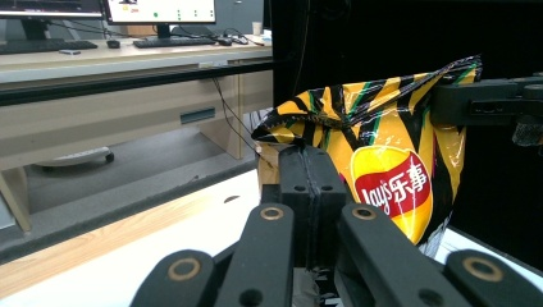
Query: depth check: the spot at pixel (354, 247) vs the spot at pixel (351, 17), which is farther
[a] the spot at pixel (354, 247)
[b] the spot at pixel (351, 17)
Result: b
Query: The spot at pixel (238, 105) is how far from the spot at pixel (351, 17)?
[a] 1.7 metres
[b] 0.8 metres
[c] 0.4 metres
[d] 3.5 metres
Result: b
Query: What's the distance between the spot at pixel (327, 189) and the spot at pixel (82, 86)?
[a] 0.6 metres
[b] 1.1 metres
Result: b
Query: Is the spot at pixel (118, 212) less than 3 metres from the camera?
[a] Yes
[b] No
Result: a
